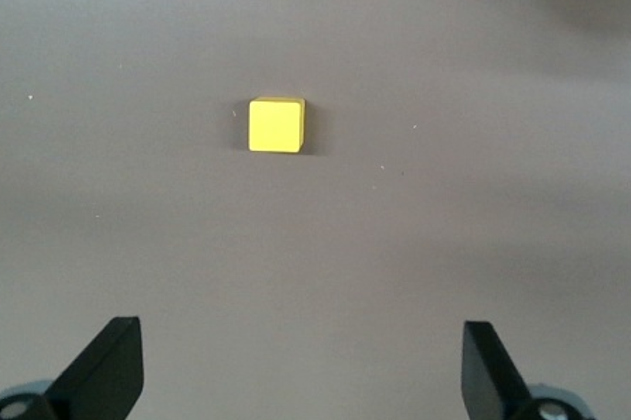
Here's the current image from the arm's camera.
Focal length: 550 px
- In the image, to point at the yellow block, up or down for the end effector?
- up
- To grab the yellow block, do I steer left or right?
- left
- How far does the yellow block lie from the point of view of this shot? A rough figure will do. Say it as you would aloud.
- fifty-three centimetres
